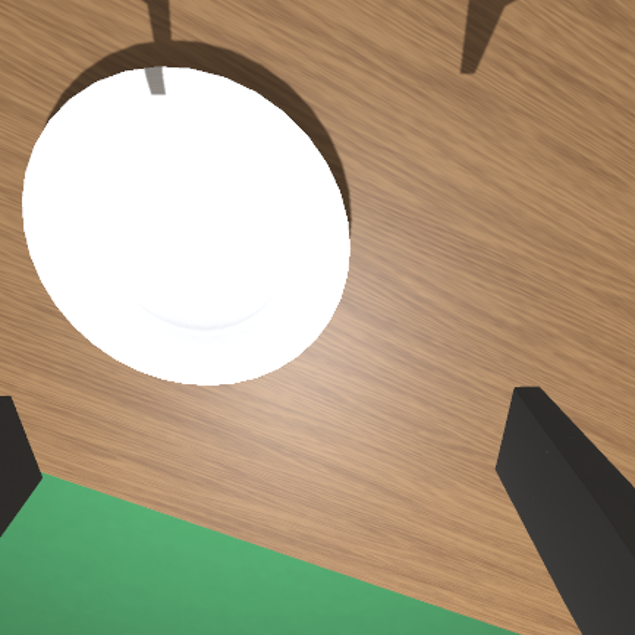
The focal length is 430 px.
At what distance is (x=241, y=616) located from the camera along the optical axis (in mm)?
1525

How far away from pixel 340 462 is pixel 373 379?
0.220 ft

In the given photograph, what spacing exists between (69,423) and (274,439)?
12.8 centimetres

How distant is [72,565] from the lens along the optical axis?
1.407m

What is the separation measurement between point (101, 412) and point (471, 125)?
0.837 ft

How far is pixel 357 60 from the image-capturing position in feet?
0.584

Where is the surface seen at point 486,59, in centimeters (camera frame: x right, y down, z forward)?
(6.9, -10.6, 17.7)

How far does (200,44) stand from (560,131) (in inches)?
6.23

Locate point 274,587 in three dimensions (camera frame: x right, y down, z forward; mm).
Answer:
(-143, 904, 1447)

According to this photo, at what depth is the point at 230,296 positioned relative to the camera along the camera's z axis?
8.74 inches

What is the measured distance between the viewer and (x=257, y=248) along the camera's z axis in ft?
0.690

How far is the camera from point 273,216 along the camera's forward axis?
0.666ft

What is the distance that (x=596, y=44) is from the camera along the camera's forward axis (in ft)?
0.574

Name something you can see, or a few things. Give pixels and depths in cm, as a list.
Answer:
- plate [185, 226]: 20.6 cm

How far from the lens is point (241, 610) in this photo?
1.509 metres
